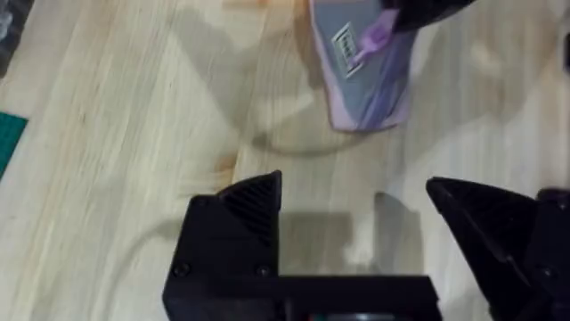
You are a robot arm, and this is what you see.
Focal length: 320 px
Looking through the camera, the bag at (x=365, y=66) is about 262 mm away.
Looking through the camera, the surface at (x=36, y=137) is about 298 mm away.
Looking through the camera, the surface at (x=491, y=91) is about 332 mm away.
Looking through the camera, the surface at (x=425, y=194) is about 307 mm away.
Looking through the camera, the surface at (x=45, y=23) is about 324 mm away.
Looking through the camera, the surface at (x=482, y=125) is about 324 mm away.
